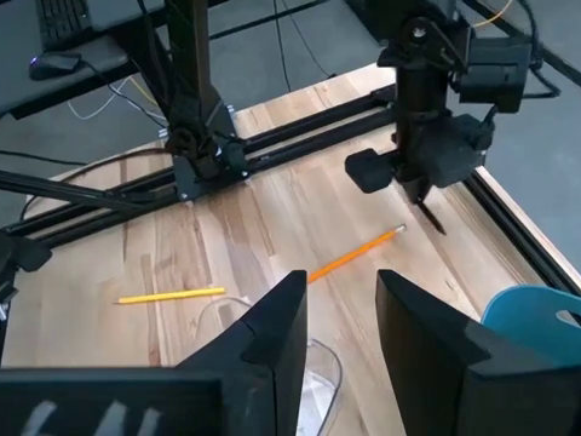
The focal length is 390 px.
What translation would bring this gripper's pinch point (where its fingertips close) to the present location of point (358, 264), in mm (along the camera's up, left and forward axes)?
(-47, -82, 444)

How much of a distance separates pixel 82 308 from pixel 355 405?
1.380ft

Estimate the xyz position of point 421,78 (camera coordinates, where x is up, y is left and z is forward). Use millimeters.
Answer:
(151, -142, 417)

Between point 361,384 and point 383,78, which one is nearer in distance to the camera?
point 361,384

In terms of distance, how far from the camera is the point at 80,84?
0.919 metres

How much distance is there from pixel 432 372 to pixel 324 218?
546mm

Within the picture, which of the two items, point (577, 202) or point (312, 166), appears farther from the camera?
point (577, 202)

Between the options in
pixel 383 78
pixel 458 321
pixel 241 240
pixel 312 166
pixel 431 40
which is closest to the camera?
pixel 458 321

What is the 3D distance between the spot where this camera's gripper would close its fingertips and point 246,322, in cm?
4.3

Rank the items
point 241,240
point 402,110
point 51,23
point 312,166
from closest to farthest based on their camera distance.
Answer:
point 402,110
point 241,240
point 312,166
point 51,23

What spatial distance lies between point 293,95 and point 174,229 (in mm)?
369

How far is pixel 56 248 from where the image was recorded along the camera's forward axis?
682 mm

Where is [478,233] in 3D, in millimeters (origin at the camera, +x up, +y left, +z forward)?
(-21, -267, 543)

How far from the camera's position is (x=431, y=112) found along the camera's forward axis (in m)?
0.436

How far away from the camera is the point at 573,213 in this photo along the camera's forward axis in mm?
1529

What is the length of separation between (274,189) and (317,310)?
234 millimetres

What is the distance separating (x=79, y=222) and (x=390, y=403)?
0.577m

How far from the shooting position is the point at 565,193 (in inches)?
62.60

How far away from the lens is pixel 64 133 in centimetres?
234.5

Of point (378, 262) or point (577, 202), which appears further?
point (577, 202)

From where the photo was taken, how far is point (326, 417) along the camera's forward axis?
443 millimetres

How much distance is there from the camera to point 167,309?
569 mm

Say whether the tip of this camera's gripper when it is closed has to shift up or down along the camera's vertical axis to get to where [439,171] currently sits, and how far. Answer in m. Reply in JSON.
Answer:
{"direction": "up", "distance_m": 0.071}

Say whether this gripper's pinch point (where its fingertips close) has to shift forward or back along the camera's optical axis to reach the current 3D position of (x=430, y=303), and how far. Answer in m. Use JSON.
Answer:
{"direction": "back", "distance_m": 0.026}

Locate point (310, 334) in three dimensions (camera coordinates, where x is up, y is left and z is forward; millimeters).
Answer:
(-150, -27, 505)

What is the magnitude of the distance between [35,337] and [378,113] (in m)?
0.658

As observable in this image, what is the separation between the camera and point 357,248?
0.567 meters
